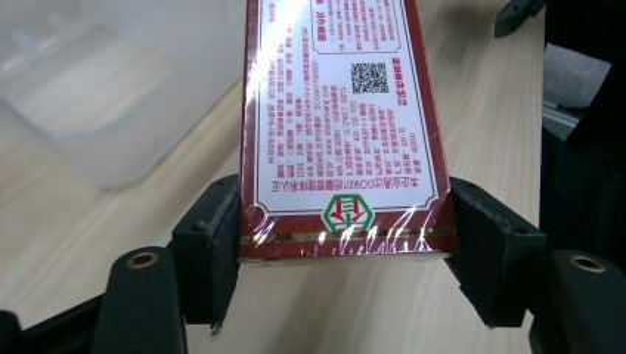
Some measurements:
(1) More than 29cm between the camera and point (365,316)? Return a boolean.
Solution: False
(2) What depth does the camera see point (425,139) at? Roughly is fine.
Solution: 9cm
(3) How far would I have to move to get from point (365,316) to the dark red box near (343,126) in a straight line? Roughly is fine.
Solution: 10cm
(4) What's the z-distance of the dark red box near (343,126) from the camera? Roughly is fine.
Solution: 9cm
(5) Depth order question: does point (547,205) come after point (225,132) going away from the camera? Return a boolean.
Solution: True
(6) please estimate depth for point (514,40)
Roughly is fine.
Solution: 31cm
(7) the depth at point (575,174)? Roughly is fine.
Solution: 30cm
